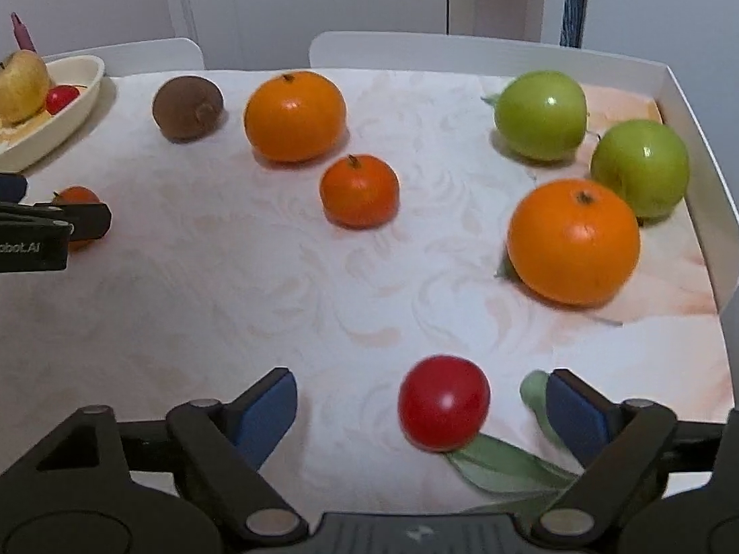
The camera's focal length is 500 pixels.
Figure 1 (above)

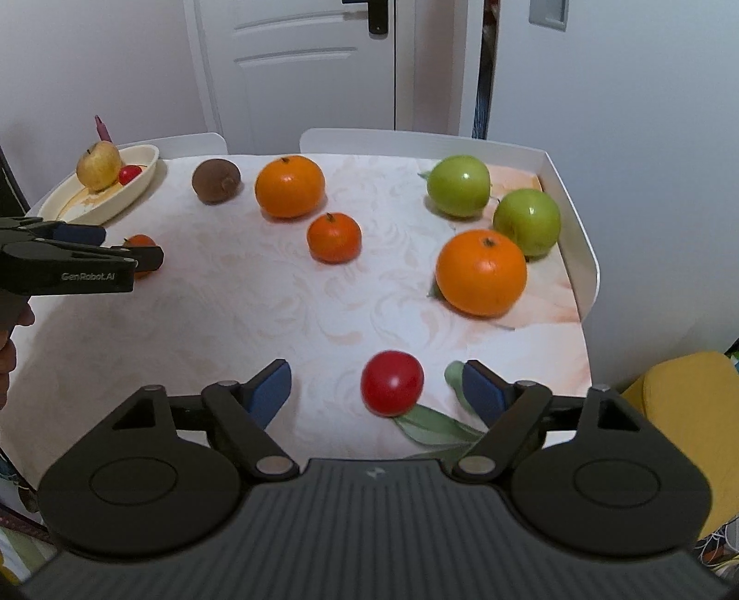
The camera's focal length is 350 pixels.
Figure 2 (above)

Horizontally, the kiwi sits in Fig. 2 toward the left.
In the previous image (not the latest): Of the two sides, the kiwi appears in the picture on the left.
